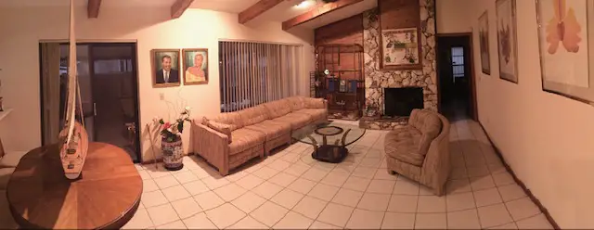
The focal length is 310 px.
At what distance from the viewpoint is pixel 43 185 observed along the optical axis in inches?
65.6

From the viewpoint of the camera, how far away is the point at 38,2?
338 centimetres

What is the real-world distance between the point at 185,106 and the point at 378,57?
3.99 m

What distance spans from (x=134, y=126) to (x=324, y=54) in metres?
4.54

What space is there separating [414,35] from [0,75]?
20.6ft

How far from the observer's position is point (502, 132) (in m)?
3.79

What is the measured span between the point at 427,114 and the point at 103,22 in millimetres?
4226

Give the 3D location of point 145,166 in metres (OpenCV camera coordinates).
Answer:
(-2.02, 0.69, 4.07)

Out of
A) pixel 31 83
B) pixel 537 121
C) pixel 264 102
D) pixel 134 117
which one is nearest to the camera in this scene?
pixel 537 121

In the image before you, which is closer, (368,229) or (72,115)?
(72,115)

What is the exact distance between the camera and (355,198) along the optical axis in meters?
2.80

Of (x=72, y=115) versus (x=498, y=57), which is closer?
(x=72, y=115)

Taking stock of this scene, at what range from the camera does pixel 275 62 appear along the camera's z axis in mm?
6141

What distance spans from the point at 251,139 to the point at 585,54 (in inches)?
130

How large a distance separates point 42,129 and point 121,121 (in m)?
0.81

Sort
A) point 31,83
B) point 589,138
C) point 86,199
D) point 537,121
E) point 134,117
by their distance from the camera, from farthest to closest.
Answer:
point 134,117
point 31,83
point 537,121
point 589,138
point 86,199

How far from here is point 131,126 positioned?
413 cm

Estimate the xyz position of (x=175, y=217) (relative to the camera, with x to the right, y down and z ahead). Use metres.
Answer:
(-0.98, 0.83, 2.49)

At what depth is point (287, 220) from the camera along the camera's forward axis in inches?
93.4

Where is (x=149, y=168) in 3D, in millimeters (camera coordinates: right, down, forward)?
(-1922, 697, 3996)

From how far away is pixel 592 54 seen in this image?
165 cm

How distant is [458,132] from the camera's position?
209 inches

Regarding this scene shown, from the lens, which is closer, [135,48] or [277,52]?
[135,48]
